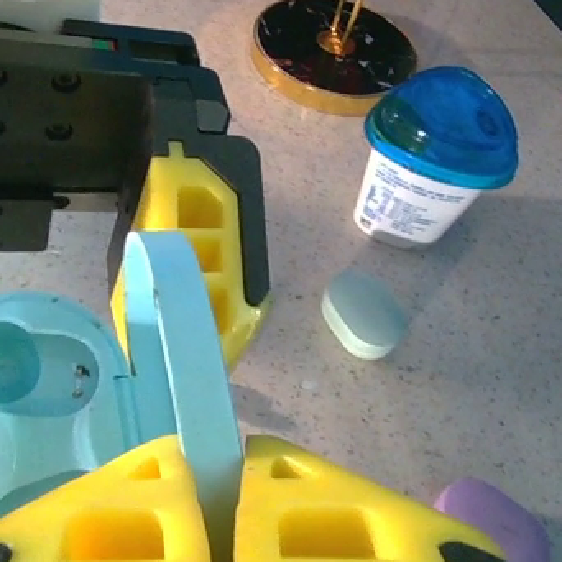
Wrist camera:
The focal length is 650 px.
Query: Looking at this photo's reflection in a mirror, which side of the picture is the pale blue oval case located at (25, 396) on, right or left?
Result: right
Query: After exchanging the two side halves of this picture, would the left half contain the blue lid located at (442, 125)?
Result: yes
